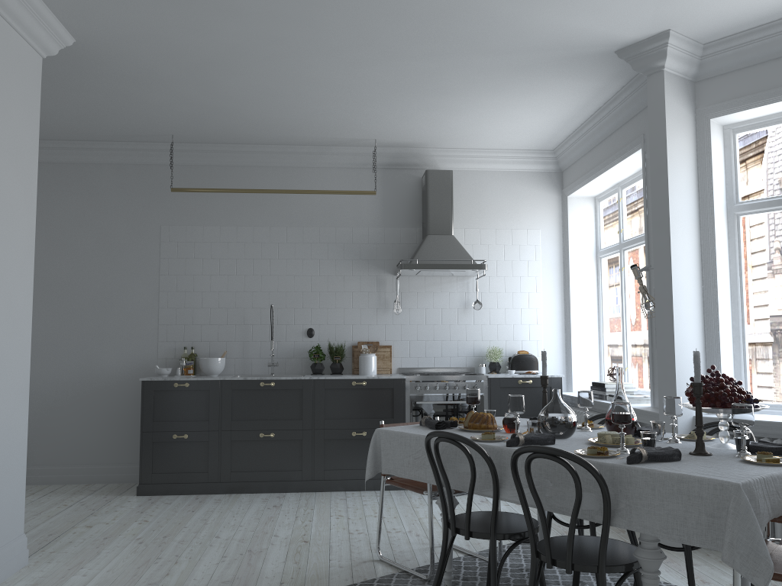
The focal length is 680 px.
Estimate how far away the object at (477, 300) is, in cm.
692.7
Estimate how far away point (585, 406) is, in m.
3.616
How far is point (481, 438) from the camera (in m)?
3.300
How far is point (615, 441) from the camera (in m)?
3.133
